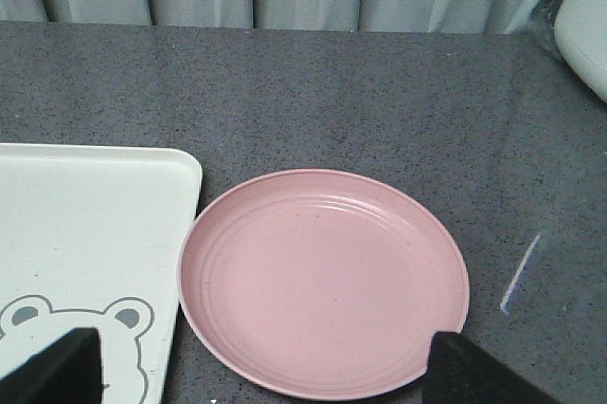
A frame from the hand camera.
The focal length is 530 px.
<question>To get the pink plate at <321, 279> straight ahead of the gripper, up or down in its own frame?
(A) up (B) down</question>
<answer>B</answer>
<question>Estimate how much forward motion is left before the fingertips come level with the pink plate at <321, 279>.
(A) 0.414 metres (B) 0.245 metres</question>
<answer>B</answer>
